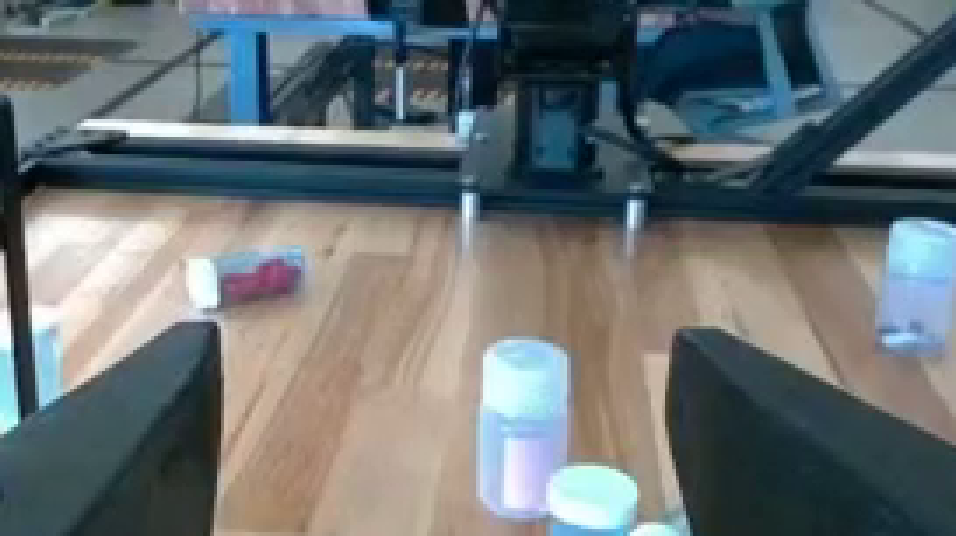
Planning a pinch grasp: is the bottle @ (x=523, y=366) narrower than the 0.01 m finger gap? (yes/no) No.
What's the camera's distance to the bottle @ (x=523, y=366)? Use a full sentence. From the viewpoint of this photo, the bottle @ (x=523, y=366) is 0.418 m away.
How long is the bottle @ (x=523, y=366)? Use a full sentence. The longest side of the bottle @ (x=523, y=366) is approximately 0.067 m.
